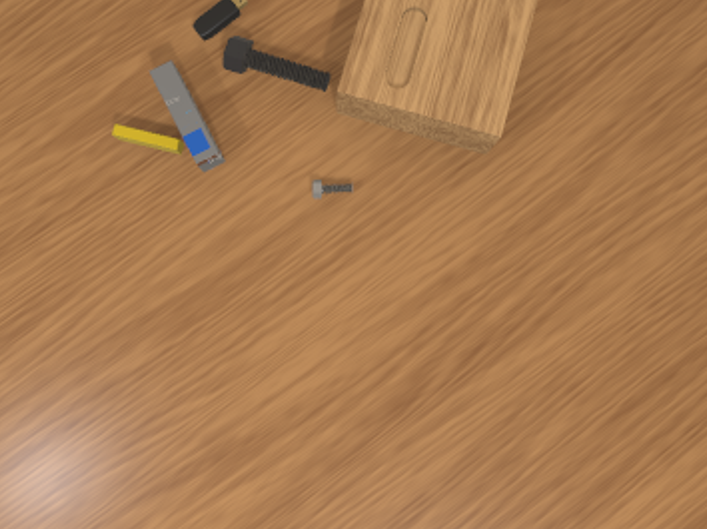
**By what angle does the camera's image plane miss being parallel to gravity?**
85 deg

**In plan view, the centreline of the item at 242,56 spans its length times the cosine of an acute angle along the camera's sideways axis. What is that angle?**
18 deg

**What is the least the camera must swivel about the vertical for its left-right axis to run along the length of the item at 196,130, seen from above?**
62 deg

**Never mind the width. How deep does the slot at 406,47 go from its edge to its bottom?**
0.6cm

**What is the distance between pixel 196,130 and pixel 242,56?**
6.8cm

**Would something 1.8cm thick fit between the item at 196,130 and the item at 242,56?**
yes

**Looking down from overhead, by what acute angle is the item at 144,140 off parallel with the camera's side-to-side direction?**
14 deg

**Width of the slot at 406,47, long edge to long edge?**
1.9cm

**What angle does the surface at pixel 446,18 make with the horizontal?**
0 deg

